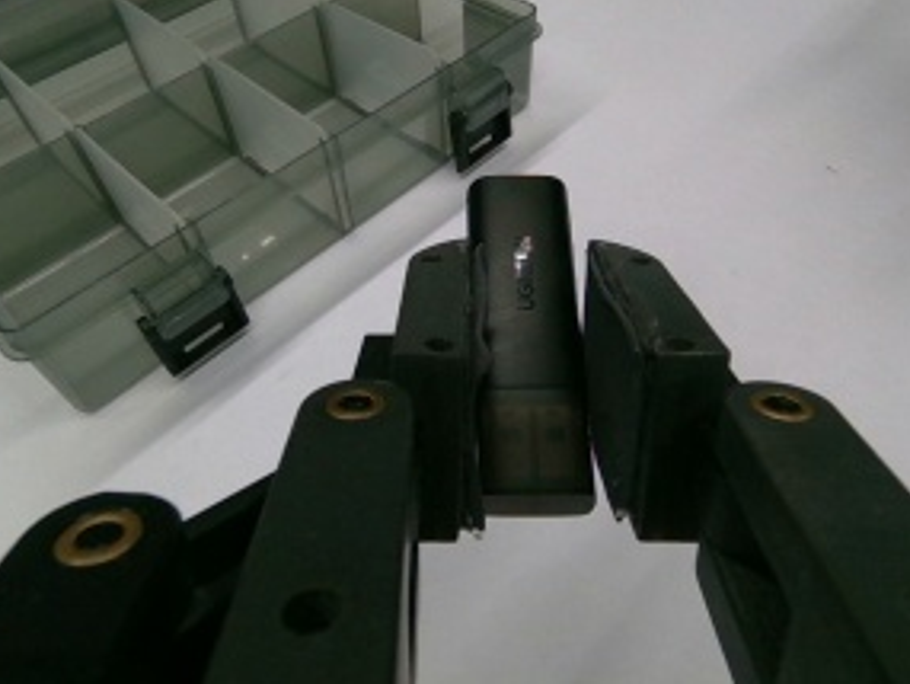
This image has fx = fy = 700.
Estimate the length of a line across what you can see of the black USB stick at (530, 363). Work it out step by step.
True size ~ 5.2 cm
Opposite edges: (521, 175), (538, 514)
Size in the image = sqrt((538 - 521)**2 + (514 - 175)**2) = 339 px
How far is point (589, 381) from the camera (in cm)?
9.6
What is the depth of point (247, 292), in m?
0.212
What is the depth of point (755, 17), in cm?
31.8
